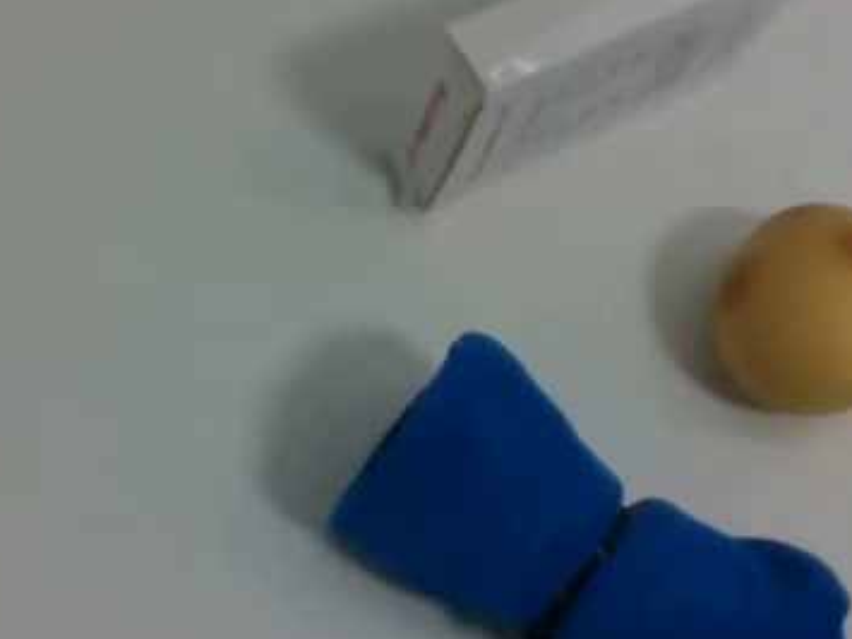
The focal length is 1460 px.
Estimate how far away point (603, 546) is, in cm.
40.1
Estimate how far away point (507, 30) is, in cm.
43.5
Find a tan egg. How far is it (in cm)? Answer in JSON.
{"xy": [817, 306], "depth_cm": 44.5}
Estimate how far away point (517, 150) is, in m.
0.479
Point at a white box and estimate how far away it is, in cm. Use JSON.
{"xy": [613, 44], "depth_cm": 44.4}
